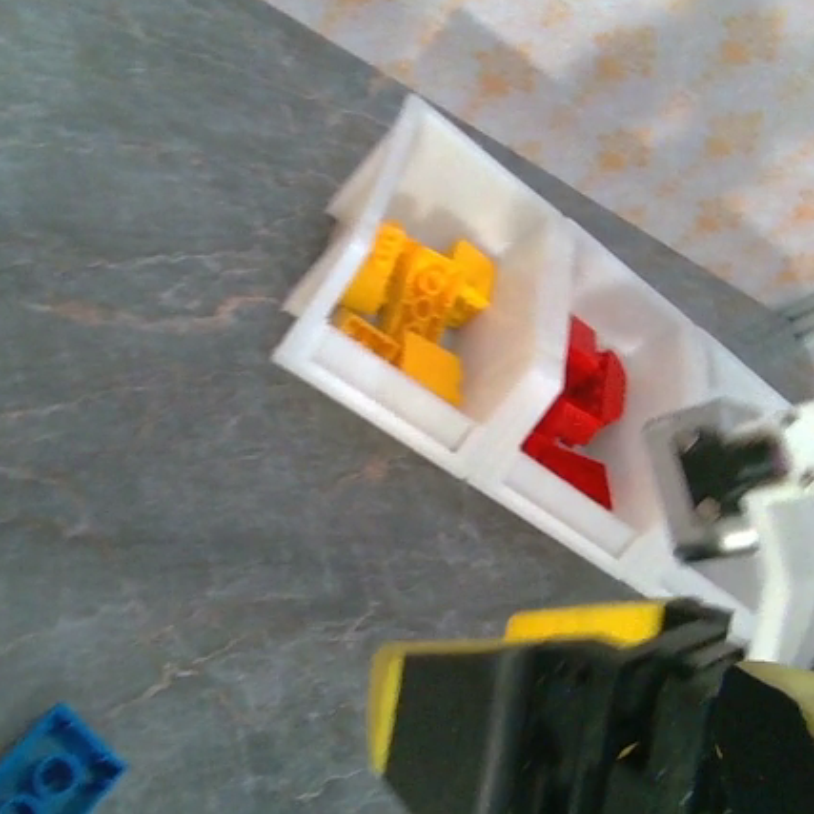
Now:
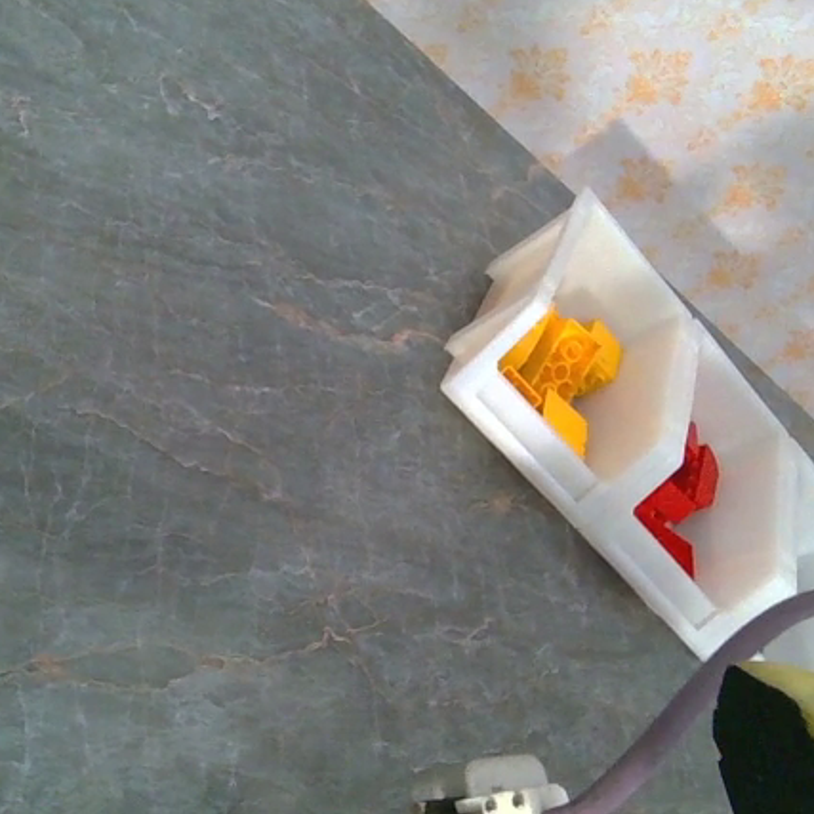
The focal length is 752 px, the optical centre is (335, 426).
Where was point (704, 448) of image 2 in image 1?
[607, 355]
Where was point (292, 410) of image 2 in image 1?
[93, 424]
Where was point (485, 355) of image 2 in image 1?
[311, 312]
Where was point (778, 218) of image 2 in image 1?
[657, 84]
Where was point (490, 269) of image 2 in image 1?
[330, 207]
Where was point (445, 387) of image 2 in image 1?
[276, 357]
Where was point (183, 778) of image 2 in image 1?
out of view
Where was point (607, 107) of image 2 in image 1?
out of view
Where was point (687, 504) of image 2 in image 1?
[591, 422]
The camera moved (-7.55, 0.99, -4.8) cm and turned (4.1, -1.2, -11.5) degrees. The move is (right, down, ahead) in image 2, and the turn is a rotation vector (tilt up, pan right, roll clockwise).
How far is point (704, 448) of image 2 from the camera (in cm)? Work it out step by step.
Match in image 1: (607, 355)
Lens distortion: small
Corrected for the turn = (607, 355) rotated by (-4.1, 1.2, 11.5) degrees = (628, 466)
Parallax in x = 628 − 704 = -76 px
Pixels from centre = 628 − 335 = 293 px
Depth = (focal length × move right − pixels from centre × move ahead) ÷ parallax = (752 × (-7.55) − 293 × (-4.8)) ÷ (-76) = (-5677.6 − (-1406.4)) ÷ (-76) = -4271.2 ÷ (-76) = 56.2 cm
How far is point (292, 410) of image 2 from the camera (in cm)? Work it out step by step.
Match in image 1: (93, 424)
Lens distortion: small
Corrected for the turn = (93, 424) rotated by (-4.1, 1.2, 11.5) degrees = (110, 431)
Parallax in x = 110 − 292 = -182 px
Pixels from centre = 110 − 335 = -225 px
Depth = (focal length × move right − pixels from centre × move ahead) ÷ parallax = (752 × (-7.55) − (-225) × (-4.8)) ÷ (-182) = (-5677.6 − 1080) ÷ (-182) = -6757.6 ÷ (-182) = 37.1 cm
